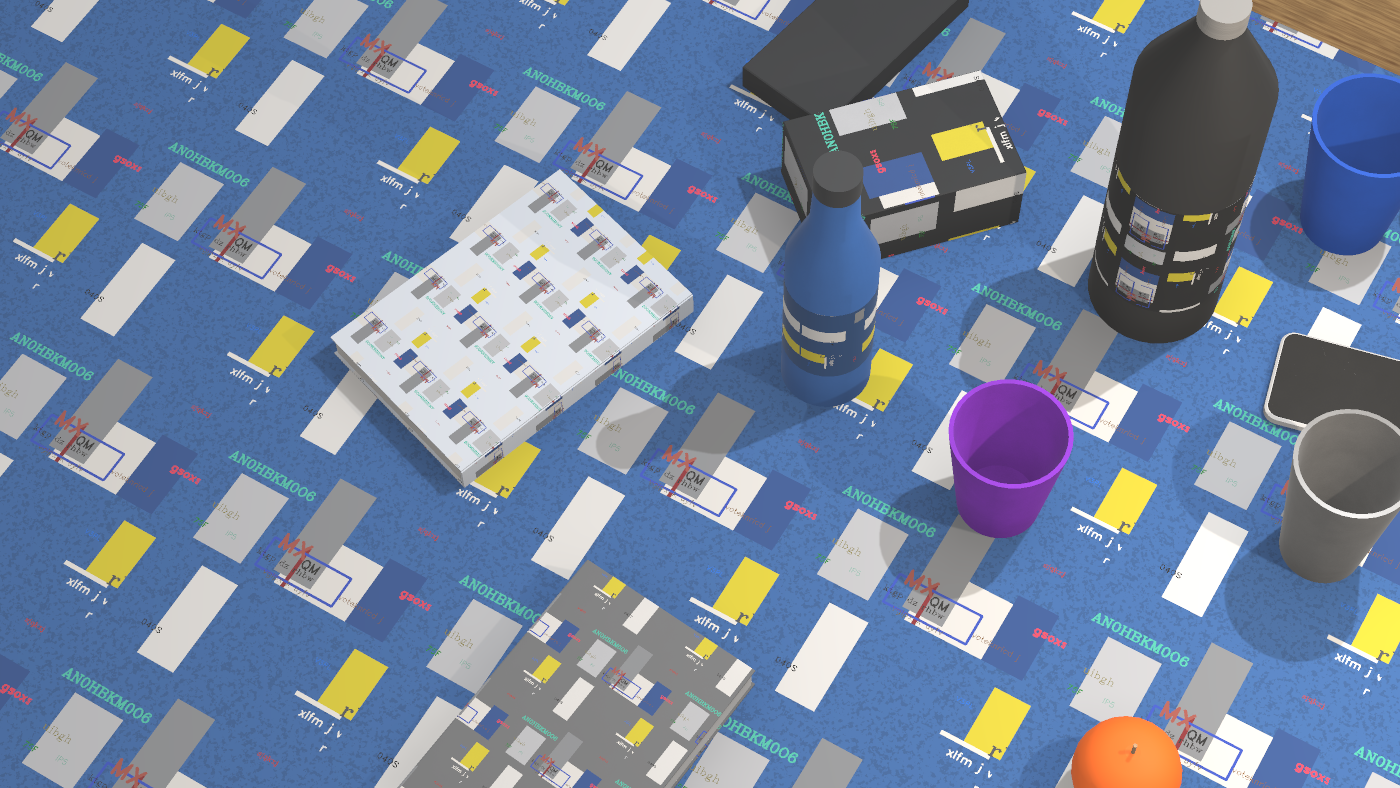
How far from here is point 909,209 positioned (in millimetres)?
1811

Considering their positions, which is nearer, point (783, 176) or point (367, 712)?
point (367, 712)

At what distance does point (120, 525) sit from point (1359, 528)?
782mm

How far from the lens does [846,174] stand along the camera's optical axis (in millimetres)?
1612

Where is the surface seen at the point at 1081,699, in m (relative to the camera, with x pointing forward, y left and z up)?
(1.694, -0.238, -0.190)

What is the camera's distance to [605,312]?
1.81 m

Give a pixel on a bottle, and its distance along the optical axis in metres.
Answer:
[1182, 174], 1.651 metres

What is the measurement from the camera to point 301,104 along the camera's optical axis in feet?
6.31

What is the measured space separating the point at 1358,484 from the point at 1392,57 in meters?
1.11

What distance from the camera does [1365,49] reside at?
8.923ft

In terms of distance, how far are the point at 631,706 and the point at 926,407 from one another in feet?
0.97

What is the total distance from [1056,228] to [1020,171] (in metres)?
0.07

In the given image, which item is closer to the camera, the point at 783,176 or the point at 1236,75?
the point at 1236,75

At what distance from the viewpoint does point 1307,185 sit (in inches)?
71.75

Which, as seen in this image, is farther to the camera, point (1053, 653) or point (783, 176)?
point (783, 176)

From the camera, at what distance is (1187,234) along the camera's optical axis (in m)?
1.71

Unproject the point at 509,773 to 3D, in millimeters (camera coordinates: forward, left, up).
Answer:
(1649, 116, -230)

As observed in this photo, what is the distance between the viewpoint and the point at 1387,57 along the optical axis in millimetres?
2714
